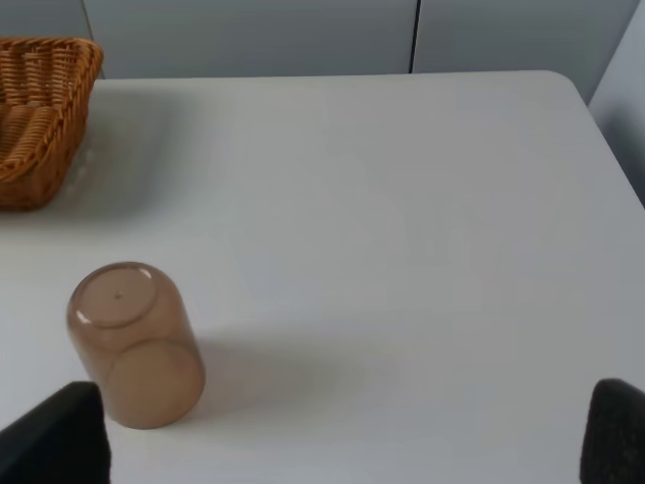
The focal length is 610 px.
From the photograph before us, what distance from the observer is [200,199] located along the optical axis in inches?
21.10

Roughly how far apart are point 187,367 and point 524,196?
0.33 metres

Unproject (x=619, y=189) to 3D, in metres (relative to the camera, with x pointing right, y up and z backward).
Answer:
(0.259, 0.046, -0.544)

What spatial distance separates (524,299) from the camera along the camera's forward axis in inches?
18.10

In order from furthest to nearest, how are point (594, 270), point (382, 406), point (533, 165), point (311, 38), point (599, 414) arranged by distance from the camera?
point (311, 38) > point (533, 165) > point (594, 270) > point (382, 406) > point (599, 414)

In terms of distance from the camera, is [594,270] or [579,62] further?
[579,62]

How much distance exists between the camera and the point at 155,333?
34.0 centimetres

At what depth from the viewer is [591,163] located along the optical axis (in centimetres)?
56.8

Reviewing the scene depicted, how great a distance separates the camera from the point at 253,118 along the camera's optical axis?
617 millimetres

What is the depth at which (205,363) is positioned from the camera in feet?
1.38

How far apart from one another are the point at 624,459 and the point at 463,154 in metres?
0.49

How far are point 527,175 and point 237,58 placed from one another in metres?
0.38

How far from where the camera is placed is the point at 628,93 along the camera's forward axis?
2.326 feet

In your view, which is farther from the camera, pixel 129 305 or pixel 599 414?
pixel 129 305

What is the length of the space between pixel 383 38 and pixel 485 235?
332mm

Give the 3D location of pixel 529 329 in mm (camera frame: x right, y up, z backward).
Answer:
(147, -62, -440)

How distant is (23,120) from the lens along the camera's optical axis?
1.876ft

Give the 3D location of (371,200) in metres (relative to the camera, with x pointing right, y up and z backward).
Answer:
(0.043, 0.036, -0.535)

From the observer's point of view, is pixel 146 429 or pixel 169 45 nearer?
pixel 146 429

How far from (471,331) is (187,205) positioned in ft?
0.85

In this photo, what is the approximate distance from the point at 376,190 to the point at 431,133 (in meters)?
0.10

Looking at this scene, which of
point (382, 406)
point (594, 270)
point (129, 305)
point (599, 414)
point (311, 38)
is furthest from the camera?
point (311, 38)

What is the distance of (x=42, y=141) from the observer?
0.47m
